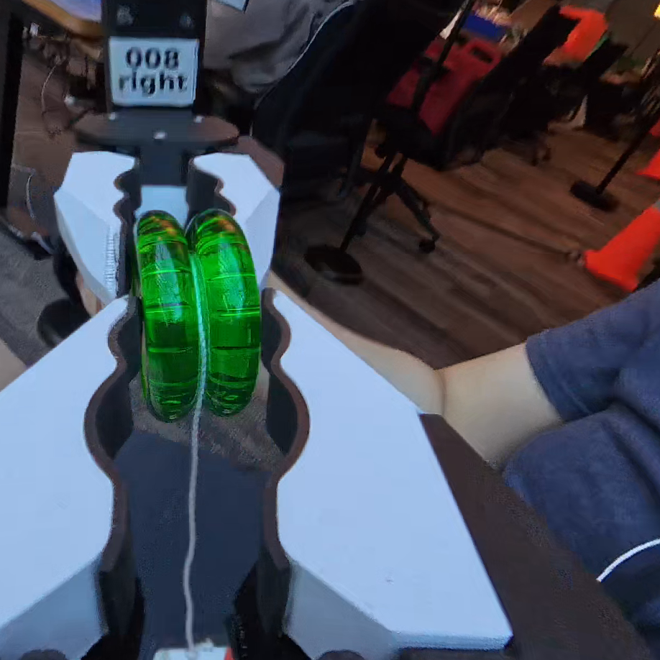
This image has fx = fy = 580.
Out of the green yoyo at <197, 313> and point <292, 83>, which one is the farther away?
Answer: point <292, 83>
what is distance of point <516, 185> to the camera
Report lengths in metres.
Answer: approx. 4.723m
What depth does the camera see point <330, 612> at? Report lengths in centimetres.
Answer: approx. 6.7cm
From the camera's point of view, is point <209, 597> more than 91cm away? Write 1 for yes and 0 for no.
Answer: 0
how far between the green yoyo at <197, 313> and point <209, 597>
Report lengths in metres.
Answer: approx. 0.335m
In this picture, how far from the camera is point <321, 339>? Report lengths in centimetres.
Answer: approx. 11.5cm
